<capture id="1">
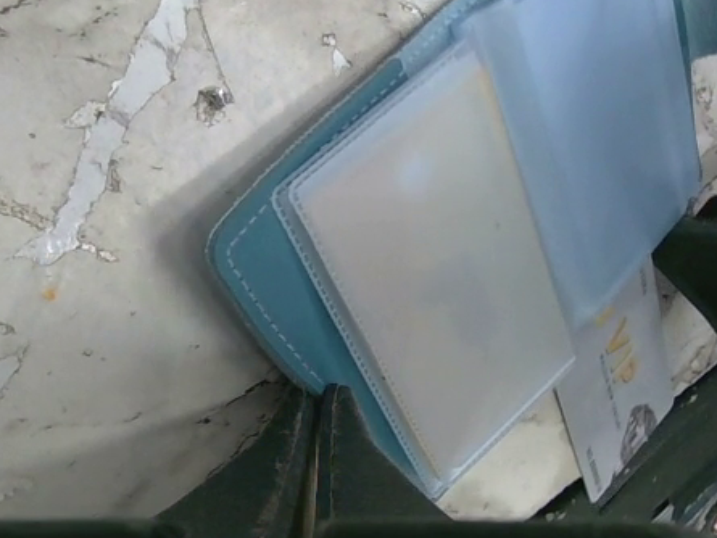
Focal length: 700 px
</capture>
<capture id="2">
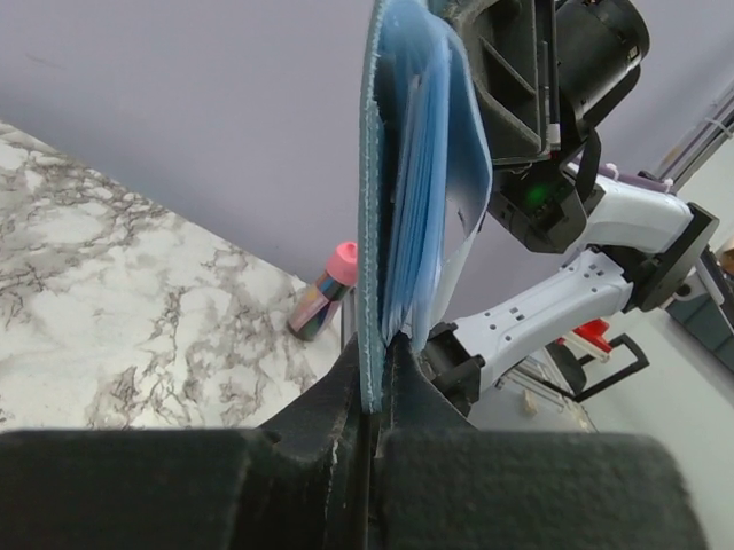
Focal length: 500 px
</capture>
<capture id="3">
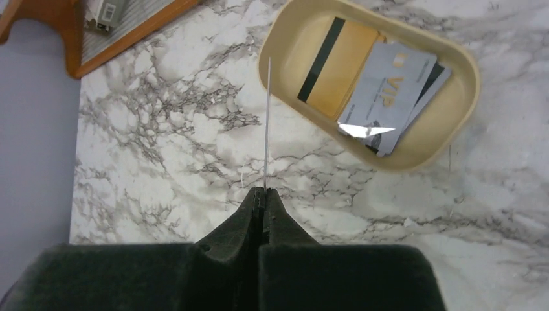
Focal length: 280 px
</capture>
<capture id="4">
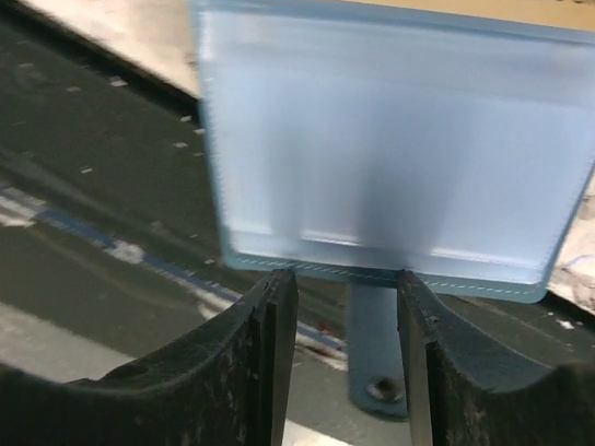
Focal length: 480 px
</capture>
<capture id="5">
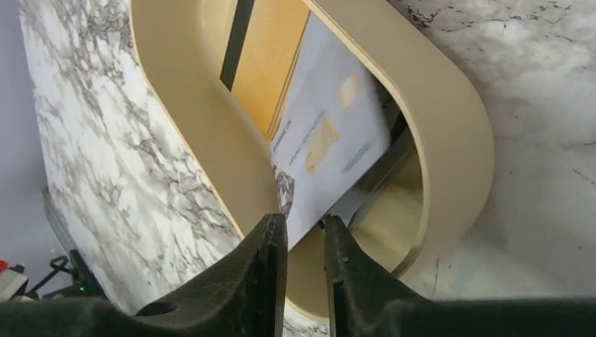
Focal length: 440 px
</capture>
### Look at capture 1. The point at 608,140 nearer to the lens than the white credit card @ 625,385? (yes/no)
Yes

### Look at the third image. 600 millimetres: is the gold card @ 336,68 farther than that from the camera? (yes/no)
No

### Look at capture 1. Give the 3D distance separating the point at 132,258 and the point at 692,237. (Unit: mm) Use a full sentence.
The Euclidean distance from the point at 132,258 to the point at 692,237 measures 170 millimetres.

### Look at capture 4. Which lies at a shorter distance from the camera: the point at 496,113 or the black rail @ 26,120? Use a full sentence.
Of the point at 496,113 and the black rail @ 26,120, the lower depth value goes to the point at 496,113.

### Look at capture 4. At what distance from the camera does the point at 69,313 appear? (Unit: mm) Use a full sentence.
Along the camera's viewing axis, the point at 69,313 is 206 millimetres out.

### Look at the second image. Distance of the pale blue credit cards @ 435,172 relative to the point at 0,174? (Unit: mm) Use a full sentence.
The distance of the point at 0,174 from the pale blue credit cards @ 435,172 is about 600 millimetres.

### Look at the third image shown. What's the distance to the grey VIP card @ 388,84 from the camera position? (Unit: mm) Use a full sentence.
The z-distance from the camera to the grey VIP card @ 388,84 is 239 millimetres.

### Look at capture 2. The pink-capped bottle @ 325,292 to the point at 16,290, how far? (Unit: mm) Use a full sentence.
The pink-capped bottle @ 325,292 and the point at 16,290 are 289 millimetres apart.

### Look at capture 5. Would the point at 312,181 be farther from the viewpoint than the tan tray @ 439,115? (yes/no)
Yes

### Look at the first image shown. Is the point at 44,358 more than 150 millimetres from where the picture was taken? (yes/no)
No

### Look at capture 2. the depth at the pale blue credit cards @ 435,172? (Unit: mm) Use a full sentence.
Measured from the camera, the pale blue credit cards @ 435,172 are 95 millimetres away.

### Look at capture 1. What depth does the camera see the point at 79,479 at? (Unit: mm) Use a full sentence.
Measured from the camera, the point at 79,479 is 123 millimetres away.

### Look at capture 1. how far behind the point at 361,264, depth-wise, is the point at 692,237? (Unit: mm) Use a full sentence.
With the point at 361,264 set to zero depth, the point at 692,237 sits at 68 millimetres.

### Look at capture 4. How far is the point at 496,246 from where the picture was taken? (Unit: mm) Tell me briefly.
The depth at the point at 496,246 is 129 millimetres.

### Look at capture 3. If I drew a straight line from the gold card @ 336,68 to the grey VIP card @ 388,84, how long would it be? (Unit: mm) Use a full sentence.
Taking depth into account, the gold card @ 336,68 and the grey VIP card @ 388,84 are 53 millimetres apart.

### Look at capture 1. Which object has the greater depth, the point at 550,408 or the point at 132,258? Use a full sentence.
Of the point at 550,408 and the point at 132,258, the one farther from the camera is the point at 550,408.

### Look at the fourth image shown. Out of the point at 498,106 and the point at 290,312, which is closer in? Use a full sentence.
Between the point at 498,106 and the point at 290,312, the one that comes first in depth is the point at 498,106.

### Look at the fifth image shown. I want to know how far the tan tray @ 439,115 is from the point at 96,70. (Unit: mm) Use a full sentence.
Taking depth into account, the tan tray @ 439,115 and the point at 96,70 are 406 millimetres apart.

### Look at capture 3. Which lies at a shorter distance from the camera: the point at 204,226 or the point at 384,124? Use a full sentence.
From the camera's viewpoint, the closer of the point at 204,226 and the point at 384,124 is the point at 384,124.

